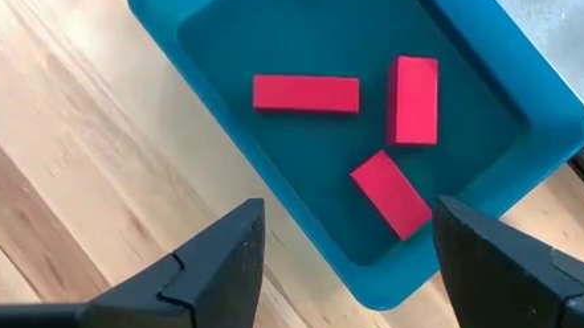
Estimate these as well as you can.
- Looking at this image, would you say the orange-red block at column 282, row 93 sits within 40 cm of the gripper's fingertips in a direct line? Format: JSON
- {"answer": true}
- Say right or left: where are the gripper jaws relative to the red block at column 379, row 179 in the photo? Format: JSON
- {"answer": "left"}
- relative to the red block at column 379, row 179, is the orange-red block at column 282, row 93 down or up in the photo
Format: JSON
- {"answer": "up"}
